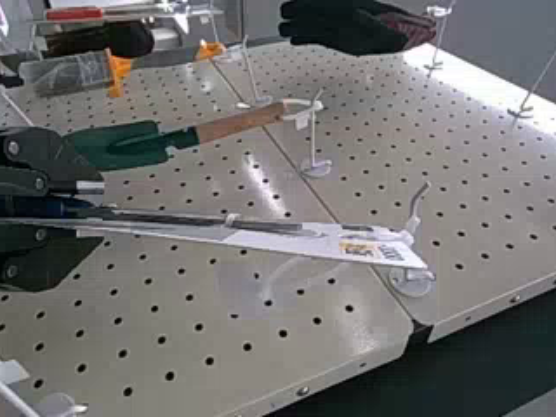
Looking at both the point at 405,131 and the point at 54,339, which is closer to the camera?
the point at 54,339

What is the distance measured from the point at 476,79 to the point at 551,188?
0.272 meters

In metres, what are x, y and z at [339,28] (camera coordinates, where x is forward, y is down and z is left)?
(0.499, -0.237, -0.080)

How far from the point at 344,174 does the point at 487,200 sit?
147 millimetres

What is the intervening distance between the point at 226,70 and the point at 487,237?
47.8 centimetres

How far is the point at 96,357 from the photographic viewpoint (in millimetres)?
269

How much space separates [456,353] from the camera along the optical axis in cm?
31.0

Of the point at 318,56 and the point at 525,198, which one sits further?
the point at 318,56

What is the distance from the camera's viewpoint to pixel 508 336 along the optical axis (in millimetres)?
322

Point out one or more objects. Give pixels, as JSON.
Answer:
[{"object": "dark-handled scissors", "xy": [202, 219]}]

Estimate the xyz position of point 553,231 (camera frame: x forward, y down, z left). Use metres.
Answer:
(0.371, 0.022, -0.259)

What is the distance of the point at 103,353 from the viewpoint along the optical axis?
271mm

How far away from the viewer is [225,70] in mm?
643

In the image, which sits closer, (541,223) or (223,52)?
(541,223)

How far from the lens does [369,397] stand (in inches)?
11.21

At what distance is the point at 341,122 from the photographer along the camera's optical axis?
51.1cm

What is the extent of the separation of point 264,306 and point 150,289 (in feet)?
0.323

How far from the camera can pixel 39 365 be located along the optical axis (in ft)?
0.861
